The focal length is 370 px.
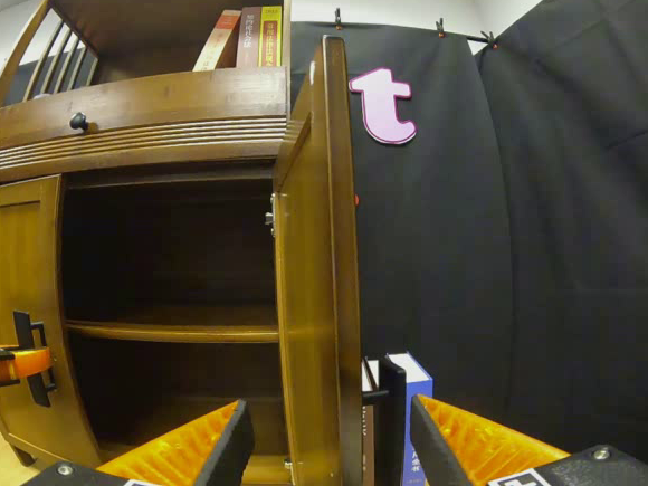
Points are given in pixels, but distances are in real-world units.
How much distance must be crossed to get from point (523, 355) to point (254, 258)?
0.787 m

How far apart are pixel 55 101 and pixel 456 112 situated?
1.018m

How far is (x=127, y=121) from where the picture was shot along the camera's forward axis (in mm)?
384

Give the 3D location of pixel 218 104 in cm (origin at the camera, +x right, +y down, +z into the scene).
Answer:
(-13.1, -19.5, 40.1)

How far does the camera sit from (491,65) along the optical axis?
0.972 m

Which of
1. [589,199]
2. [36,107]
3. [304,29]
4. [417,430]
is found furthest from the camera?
[304,29]

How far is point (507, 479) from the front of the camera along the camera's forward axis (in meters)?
0.063

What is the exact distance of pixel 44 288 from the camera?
0.363 meters

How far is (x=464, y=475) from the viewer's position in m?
0.079

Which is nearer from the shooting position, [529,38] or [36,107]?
[36,107]

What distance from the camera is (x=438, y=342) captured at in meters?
0.902

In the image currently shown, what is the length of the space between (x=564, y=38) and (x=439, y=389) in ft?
3.733

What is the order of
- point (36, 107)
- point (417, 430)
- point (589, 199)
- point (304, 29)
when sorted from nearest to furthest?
point (417, 430) < point (36, 107) < point (589, 199) < point (304, 29)

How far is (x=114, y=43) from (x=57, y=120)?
55.6cm

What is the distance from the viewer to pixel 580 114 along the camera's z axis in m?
0.650

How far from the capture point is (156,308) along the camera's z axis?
611mm

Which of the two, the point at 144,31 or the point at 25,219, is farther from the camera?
the point at 144,31

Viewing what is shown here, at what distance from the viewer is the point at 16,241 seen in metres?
0.351

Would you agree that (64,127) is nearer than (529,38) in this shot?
Yes

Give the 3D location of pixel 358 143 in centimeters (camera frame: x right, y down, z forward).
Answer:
(9.5, -31.1, 95.2)

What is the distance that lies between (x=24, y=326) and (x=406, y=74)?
1165 millimetres

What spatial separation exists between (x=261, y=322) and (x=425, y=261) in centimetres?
56.0

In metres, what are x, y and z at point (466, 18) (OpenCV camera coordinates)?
(0.770, -1.348, 1.442)
